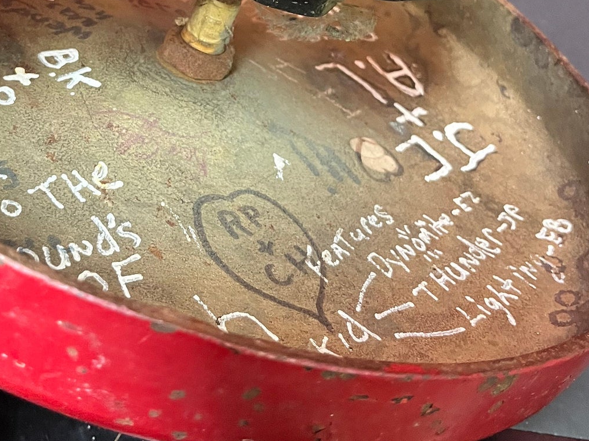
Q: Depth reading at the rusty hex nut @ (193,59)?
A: roughly 16.4 inches
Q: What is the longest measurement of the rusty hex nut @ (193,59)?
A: roughly 0.9 inches
